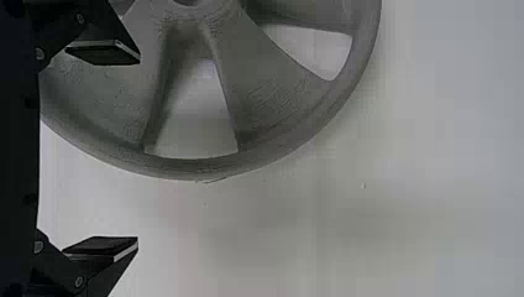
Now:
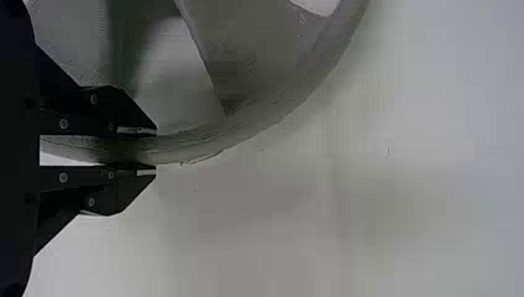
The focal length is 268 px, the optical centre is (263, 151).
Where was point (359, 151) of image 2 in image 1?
[341, 184]
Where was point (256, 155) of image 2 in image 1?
[258, 180]
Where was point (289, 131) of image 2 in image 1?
[286, 163]
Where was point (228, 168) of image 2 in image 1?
[234, 189]
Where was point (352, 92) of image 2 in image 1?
[340, 135]
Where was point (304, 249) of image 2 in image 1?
[290, 259]
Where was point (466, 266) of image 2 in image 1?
[421, 285]
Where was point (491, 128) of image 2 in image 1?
[452, 173]
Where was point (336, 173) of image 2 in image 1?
[321, 200]
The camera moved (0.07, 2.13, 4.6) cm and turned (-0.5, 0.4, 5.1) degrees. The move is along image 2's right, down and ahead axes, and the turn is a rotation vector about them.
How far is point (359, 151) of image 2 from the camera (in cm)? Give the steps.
Same point in image 1: (341, 184)
Lens distortion: small
Corrected for the turn = (341, 184) rotated by (0.5, -0.4, -5.1) degrees = (341, 175)
Shift in y = 175 - 151 = 24 px
Pixels from centre = 175 - 151 = 24 px
Depth = (focal length × move down - pixels from centre × move ahead) / shift = (268 × 2.13 - 24 × 4.6) / 24 = (570.84 - 110.4) / 24 = 460.44 / 24 = 19.2 cm
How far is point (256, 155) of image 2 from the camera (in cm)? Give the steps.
Same point in image 1: (258, 180)
Lens distortion: small
Corrected for the turn = (258, 180) rotated by (0.5, -0.4, -5.1) degrees = (259, 178)
Shift in y = 178 - 155 = 23 px
Pixels from centre = 178 - 151 = 27 px
Depth = (focal length × move down - pixels from centre × move ahead) / shift = (268 × 2.13 - 27 × 4.6) / 23 = (570.84 - 124.2) / 23 = 446.64 / 23 = 19.4 cm
